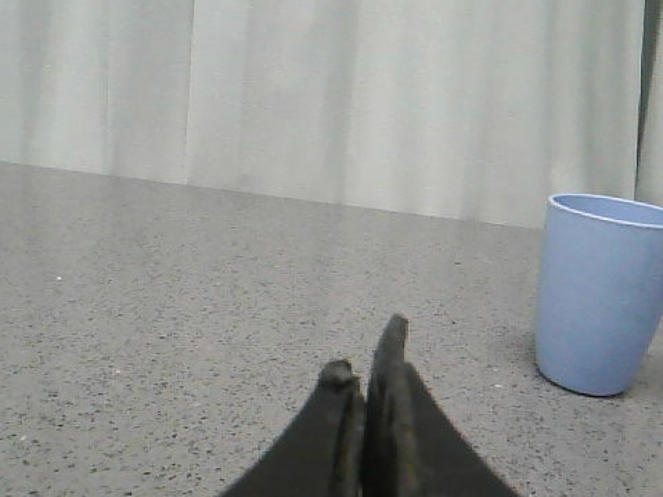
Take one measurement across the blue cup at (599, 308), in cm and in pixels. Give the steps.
True size ≈ 12.1 cm
Opposite edges: (582, 392), (623, 199)
Apparent size = sqrt((623 - 582)^2 + (392 - 199)^2) = 197 px
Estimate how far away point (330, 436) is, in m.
0.091
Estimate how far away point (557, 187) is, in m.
0.792
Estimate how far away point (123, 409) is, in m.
0.319
